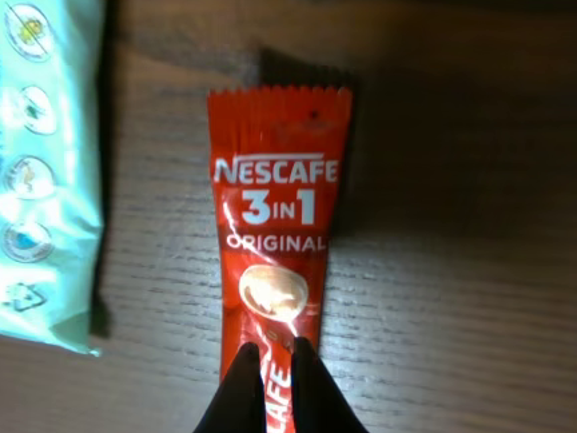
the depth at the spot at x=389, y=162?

The camera is separated from the spot at x=389, y=162 by 10.9 cm.

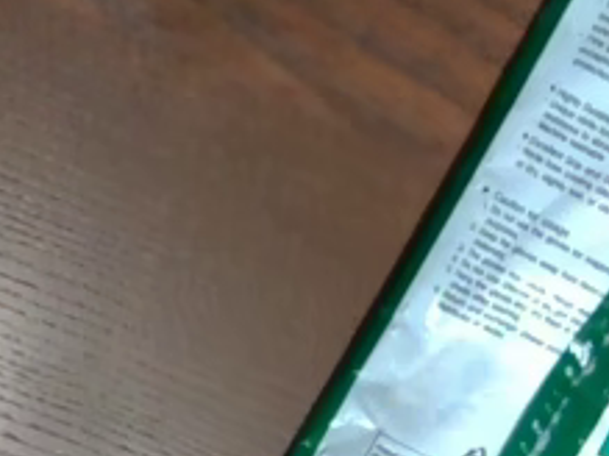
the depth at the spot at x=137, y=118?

The camera is separated from the spot at x=137, y=118 by 25.6 cm.

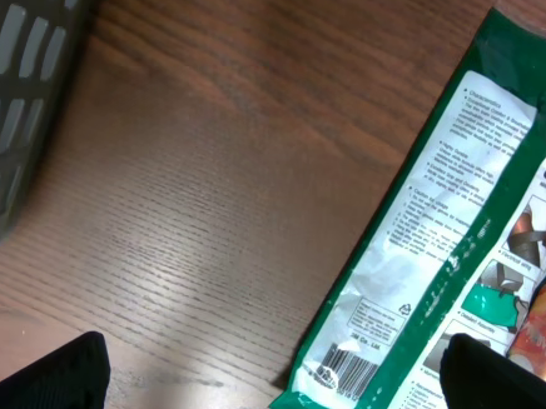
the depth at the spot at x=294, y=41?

The camera is separated from the spot at x=294, y=41 by 24.9 cm.

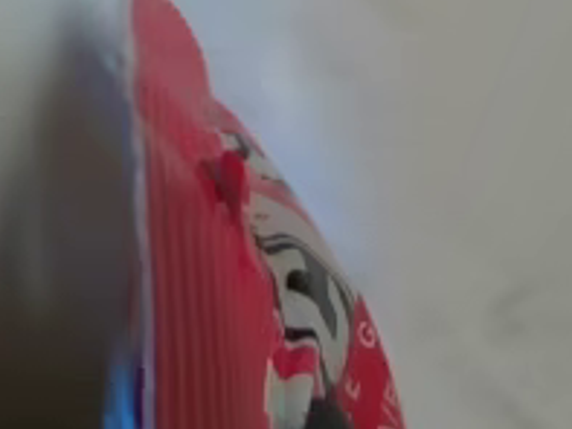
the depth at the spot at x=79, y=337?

The camera is separated from the spot at x=79, y=337 by 22.1 cm.

